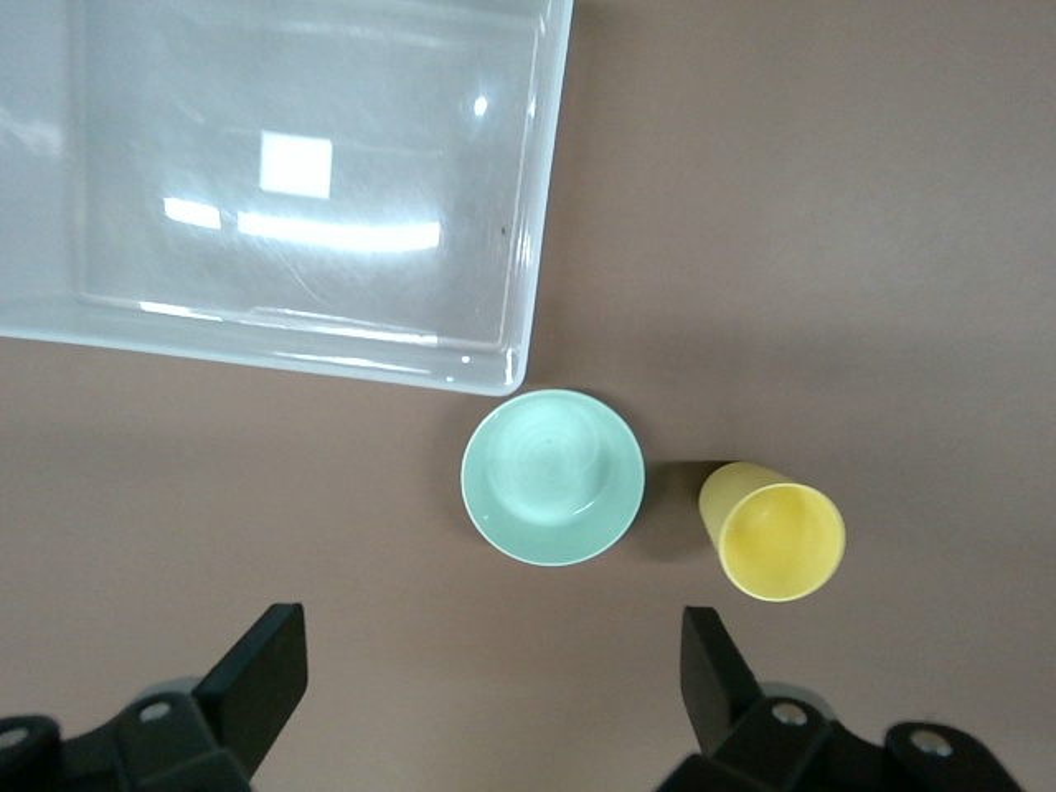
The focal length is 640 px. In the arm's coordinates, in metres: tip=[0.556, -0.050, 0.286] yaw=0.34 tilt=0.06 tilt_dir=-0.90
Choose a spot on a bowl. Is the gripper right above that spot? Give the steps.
Bowl: at (553, 479)
Where the gripper would land: (510, 430)
Offset right in the picture ≈ 0.030 m
Offset up in the picture ≈ -0.037 m
Picture right, in the arm's axes = (cos(yaw), sin(yaw)) = (cos(0.34), sin(0.34)) = (0.943, 0.333)
Picture up, in the arm's axes = (-sin(yaw), cos(yaw)) = (-0.333, 0.943)
Move = offset right · picture right + offset up · picture up = 0.030 · (0.943, 0.333) + (-0.037) · (-0.333, 0.943) = (0.041, -0.025) m
Target = tip + move = (0.556, -0.050) + (0.041, -0.025) = (0.597, -0.075) m
Distance to move = √(0.041² + (-0.025)²) = 0.048 m
Lined up (within 0.02 m)? 0.048 ≥ 0.02, so no
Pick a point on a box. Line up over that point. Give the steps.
Box: at (537, 198)
Where the gripper would land: (510, 430)
Offset right in the picture ≈ 0.020 m
Offset up in the picture ≈ 0.143 m
Picture right, in the arm's axes = (cos(yaw), sin(yaw)) = (cos(0.34), sin(0.34)) = (0.943, 0.333)
Picture up, in the arm's axes = (-sin(yaw), cos(yaw)) = (-0.333, 0.943)
Move = offset right · picture right + offset up · picture up = 0.020 · (0.943, 0.333) + 0.143 · (-0.333, 0.943) = (-0.029, 0.142) m
Target = tip + move = (0.556, -0.050) + (-0.029, 0.142) = (0.527, 0.092) m
Distance to move = √((-0.029)² + 0.142²) = 0.145 m
Already lined up (within 0.02 m)? 0.145 ≥ 0.02, so no
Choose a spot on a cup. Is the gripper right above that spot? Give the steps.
Cup: at (773, 533)
Where the gripper would land: (510, 430)
Offset right in the picture ≈ 0.184 m
Offset up in the picture ≈ -0.076 m
Picture right, in the arm's axes = (cos(yaw), sin(yaw)) = (cos(0.34), sin(0.34)) = (0.943, 0.333)
Picture up, in the arm's axes = (-sin(yaw), cos(yaw)) = (-0.333, 0.943)
Move = offset right · picture right + offset up · picture up = 0.184 · (0.943, 0.333) + (-0.076) · (-0.333, 0.943) = (0.199, -0.010) m
Target = tip + move = (0.556, -0.050) + (0.199, -0.010) = (0.755, -0.060) m
Distance to move = √(0.199² + (-0.010)²) = 0.199 m
Lined up (within 0.02 m)? 0.199 ≥ 0.02, so no
